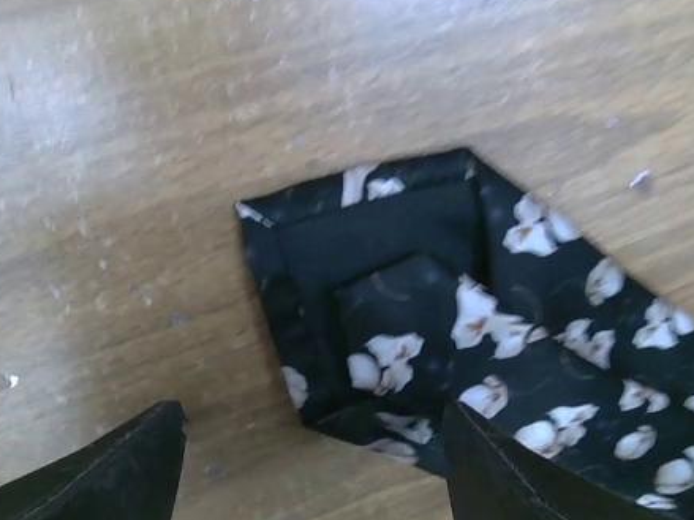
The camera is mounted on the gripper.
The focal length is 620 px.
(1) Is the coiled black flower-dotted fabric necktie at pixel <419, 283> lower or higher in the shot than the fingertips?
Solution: Higher.
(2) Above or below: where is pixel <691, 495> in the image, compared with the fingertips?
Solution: Below.
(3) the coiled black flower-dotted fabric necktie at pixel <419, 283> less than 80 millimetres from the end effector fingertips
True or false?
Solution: True.
